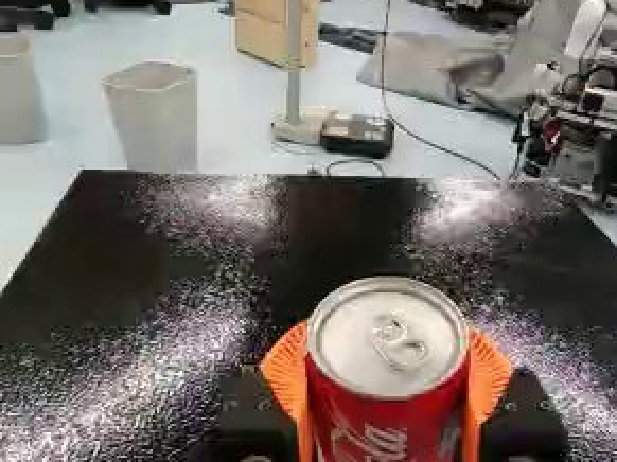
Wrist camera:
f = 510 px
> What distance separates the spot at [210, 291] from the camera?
0.37 m
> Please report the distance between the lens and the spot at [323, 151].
2.48 m
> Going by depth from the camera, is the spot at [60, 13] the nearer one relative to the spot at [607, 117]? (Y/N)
N
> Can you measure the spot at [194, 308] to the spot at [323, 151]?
2.18 m
